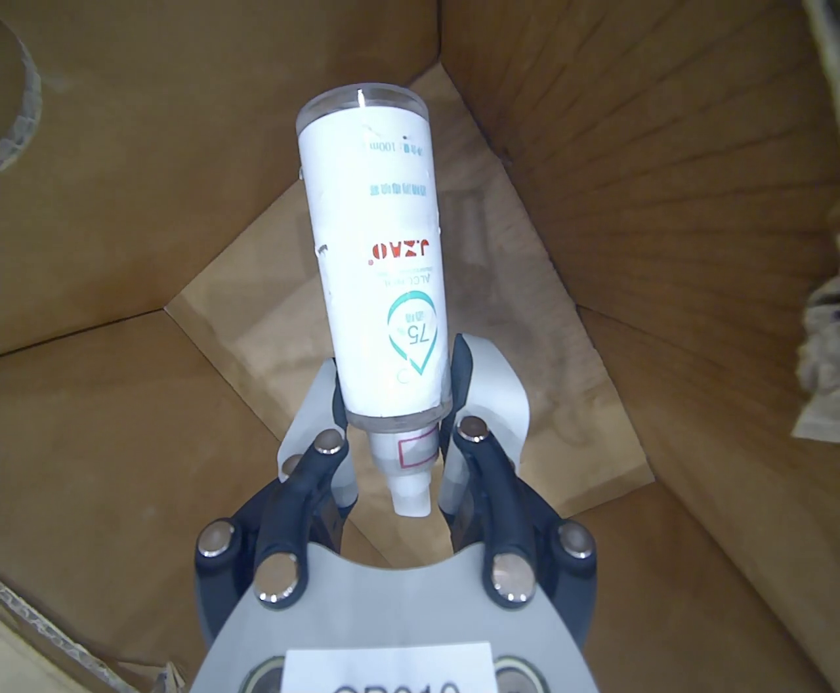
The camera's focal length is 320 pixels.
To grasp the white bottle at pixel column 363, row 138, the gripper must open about 38 millimeters.
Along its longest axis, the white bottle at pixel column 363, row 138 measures 141 millimeters.
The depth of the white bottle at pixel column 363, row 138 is 82 millimeters.
